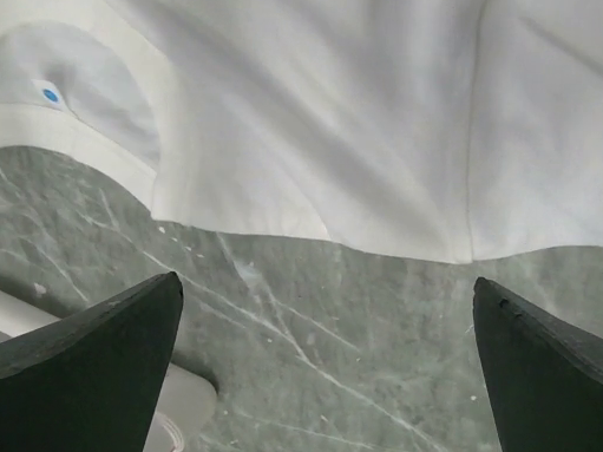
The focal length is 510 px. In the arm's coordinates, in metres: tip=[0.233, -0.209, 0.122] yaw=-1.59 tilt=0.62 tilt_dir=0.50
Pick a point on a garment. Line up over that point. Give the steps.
Garment: at (428, 100)
Where the gripper would land: (409, 191)
Offset right in the picture ≈ 0.007 m
Offset up in the picture ≈ 0.043 m
Picture right, in the arm's axes = (cos(yaw), sin(yaw)) = (cos(-1.59), sin(-1.59)) = (-0.019, -1.000)
Picture up, in the arm's axes = (-sin(yaw), cos(yaw)) = (1.000, -0.019)
Move = offset right · picture right + offset up · picture up = 0.007 · (-0.019, -1.000) + 0.043 · (1.000, -0.019) = (0.043, -0.008) m
Goal = tip + move = (0.233, -0.209) + (0.043, -0.008) = (0.276, -0.217) m
Length of the move = √(0.043² + (-0.008)²) = 0.044 m
Lined up before the move (within 0.02 m)? 0.044 ≥ 0.02, so no
